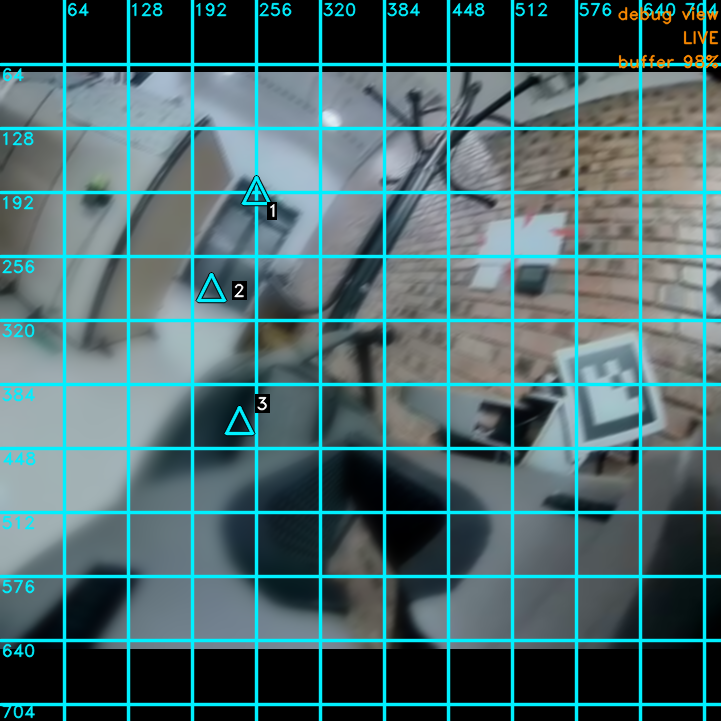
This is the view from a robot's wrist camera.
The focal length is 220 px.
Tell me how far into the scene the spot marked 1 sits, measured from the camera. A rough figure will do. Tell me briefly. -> The spot marked 1 lies at roughly 13 feet from the camera.
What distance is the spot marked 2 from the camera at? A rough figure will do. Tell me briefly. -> From the lens, the spot marked 2 is about 14 feet away.
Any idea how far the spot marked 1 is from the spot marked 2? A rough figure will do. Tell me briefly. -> Taking depth into account, the spot marked 1 and the spot marked 2 are 8 feet apart.
